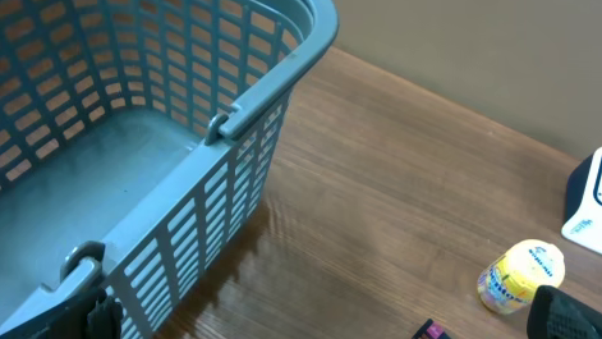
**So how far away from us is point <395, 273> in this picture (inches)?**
Maybe 19.8 in.

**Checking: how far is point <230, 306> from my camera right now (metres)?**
Somewhere near 0.459 m.

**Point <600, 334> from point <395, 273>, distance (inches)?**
My estimate is 17.6 in.

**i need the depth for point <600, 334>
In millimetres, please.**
That's 69 mm.

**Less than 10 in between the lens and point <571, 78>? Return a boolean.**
false

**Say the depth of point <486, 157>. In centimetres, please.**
It's 63.2 cm away.

